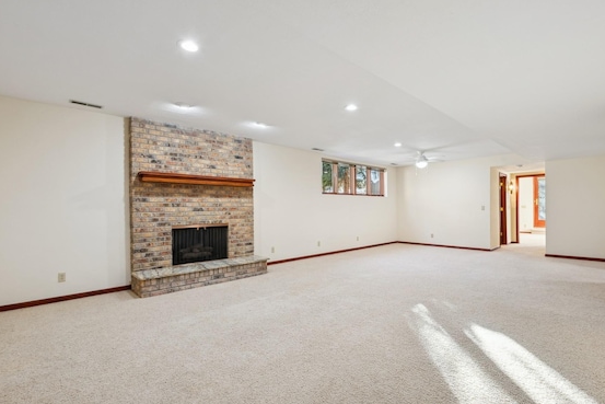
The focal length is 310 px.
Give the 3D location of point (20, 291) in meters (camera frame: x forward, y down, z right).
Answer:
(3.83, 1.08, -3.38)

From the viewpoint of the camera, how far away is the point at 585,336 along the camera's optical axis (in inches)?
104

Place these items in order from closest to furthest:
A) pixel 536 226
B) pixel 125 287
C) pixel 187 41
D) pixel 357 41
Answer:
pixel 357 41
pixel 187 41
pixel 125 287
pixel 536 226

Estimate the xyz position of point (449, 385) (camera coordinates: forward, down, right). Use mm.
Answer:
(1947, 1180, 942)

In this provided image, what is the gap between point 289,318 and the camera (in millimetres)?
3264

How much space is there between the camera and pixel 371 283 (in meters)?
4.71

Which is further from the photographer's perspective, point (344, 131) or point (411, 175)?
point (411, 175)

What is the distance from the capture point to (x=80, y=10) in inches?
84.5

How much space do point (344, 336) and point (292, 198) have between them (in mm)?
4326

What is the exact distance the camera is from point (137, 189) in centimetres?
464

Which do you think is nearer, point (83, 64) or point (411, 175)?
point (83, 64)

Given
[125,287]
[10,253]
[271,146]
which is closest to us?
[10,253]

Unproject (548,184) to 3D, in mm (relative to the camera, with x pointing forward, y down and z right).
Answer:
(7006, -390, 5590)

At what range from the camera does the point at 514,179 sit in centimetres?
1035

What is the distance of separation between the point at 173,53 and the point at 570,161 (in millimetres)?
8076

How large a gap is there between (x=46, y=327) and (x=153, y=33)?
296 cm

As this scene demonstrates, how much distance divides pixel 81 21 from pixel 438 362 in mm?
3501

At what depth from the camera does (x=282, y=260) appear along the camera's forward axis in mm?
6580

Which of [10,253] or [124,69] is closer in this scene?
[124,69]

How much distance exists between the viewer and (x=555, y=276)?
4969 millimetres

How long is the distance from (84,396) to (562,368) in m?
3.19

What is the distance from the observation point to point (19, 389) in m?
2.05

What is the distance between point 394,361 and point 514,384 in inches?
29.9
